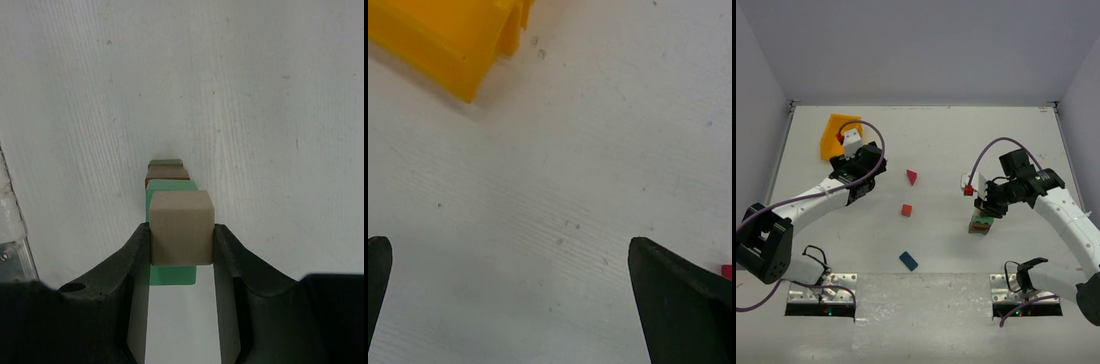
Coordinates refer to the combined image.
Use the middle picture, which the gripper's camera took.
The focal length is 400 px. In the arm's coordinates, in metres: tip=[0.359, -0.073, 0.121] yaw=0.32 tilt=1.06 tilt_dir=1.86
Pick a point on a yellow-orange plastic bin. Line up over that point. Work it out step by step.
Yellow-orange plastic bin: pixel (430, 4)
Where the gripper would land: (503, 274)
Gap right in the picture ≈ -0.055 m
Gap up in the picture ≈ 0.192 m
Picture right, in the arm's axes = (cos(yaw), sin(yaw)) = (cos(0.32), sin(0.32)) = (0.949, 0.315)
Picture up, in the arm's axes = (-sin(yaw), cos(yaw)) = (-0.315, 0.949)
Move = gap right × picture right + gap up × picture up = -0.055 × (0.949, 0.315) + 0.192 × (-0.315, 0.949) = (-0.113, 0.165) m
Target = tip + move = (0.359, -0.073) + (-0.113, 0.165) = (0.246, 0.092) m
Distance to move = √((-0.113)² + 0.165²) = 0.200 m
Lined up before the move (within 0.02 m)? 0.200 ≥ 0.02, so no
